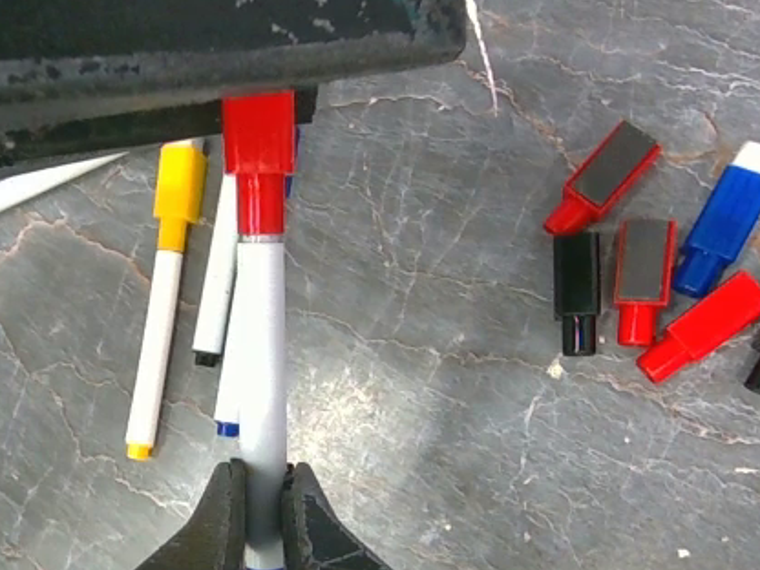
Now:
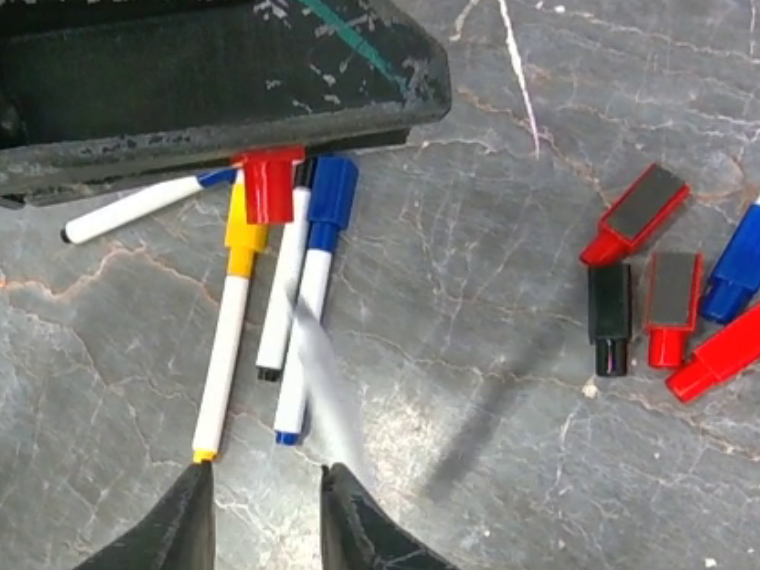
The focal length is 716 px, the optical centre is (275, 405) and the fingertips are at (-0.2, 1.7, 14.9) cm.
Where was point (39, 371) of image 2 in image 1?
out of view
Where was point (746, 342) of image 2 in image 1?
[721, 317]
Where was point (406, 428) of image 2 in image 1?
[358, 415]
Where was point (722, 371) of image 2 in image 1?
[697, 349]
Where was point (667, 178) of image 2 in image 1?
[637, 137]
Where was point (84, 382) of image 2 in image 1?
[5, 371]
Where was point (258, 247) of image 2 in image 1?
[191, 217]
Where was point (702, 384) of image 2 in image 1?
[675, 363]
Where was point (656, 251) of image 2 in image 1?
[625, 218]
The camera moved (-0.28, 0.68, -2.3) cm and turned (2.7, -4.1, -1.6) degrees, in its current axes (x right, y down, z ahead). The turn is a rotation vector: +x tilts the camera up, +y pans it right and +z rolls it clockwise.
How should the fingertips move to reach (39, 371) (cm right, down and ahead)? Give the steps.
In image 1: out of view, so can't triangulate
Depth by eye ≈ 31.8 cm
Right of the camera = (x - centre x) × depth / focal length = (39 - 275) × 31.8 / 716 = -10.5 cm
Down from the camera = (y - centre y) × depth / focal length = (371 - 405) × 31.8 / 716 = -1.5 cm
From the fingertips = (right, down, depth) - fingertips = (-10.5, -1.5, 31.8) - (-0.2, 1.7, 14.9) = (-10.3, -3.2, 16.9) cm
Between the fingers? no
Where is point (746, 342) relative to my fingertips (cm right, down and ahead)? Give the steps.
In image 1: (721, 317)
Lens distortion: small
With the camera's turn undone = (721, 317) rotated by (-2.7, 4.1, 1.6) degrees = (795, 361)
Shift in x = 795 - 746 = 49 px
Pixels from centre = 795 - 275 = 520 px
Depth = (focal length × move right - pixels from centre × move ahead) / shift = (716 × (-0.28) - 520 × (-2.3)) / 49 = (-200.48 - (-1196)) / 49 = 995.52 / 49 = 20.3 cm
Right of the camera ≈ 13.5 cm
Down from the camera ≈ -1.8 cm
From the fingertips = (right, down, depth) - fingertips = (13.5, -1.8, 20.3) - (-0.2, 1.7, 14.9) = (13.7, -3.5, 5.4) cm
Between the fingers? no
